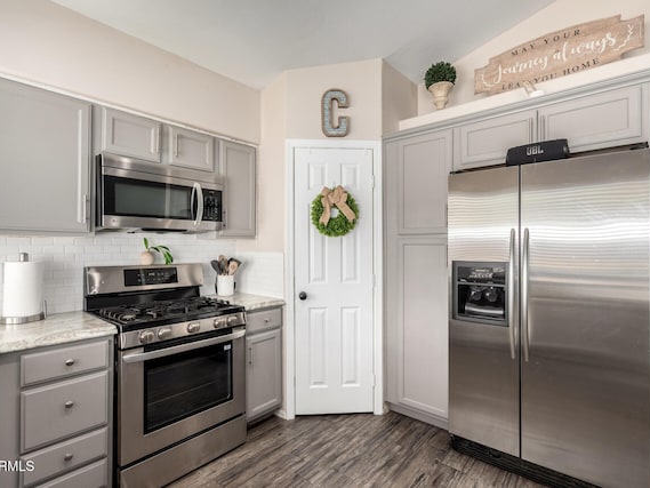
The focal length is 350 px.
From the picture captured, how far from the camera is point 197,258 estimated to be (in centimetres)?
298

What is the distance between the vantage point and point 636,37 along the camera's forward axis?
6.95 ft

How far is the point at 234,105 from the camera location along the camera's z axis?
296 cm

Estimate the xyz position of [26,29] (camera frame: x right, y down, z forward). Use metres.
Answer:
(-1.63, -1.18, 1.90)

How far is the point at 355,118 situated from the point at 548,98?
134 cm

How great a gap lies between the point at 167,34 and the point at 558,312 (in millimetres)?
2994

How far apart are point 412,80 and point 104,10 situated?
2469mm

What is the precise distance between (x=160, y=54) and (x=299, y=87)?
104cm

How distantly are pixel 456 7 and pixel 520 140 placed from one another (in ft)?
3.62

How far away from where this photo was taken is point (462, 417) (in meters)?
2.35

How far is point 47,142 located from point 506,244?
2.73m

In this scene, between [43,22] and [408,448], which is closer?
[43,22]

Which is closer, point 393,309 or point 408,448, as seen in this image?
point 408,448

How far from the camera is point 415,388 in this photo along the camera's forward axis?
2775 mm

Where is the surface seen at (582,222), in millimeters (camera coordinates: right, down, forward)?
(1389, -118, 1933)

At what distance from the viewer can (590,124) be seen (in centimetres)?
207

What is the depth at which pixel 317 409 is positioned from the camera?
288 cm

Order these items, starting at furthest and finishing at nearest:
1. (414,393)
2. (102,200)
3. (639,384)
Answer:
(414,393), (102,200), (639,384)

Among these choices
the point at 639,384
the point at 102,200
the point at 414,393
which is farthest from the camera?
the point at 414,393

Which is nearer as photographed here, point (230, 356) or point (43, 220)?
point (43, 220)

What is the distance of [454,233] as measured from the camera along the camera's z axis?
7.74 feet

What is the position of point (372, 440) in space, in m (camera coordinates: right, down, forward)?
(0.34, 1.41, 2.54)

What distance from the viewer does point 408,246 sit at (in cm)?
281
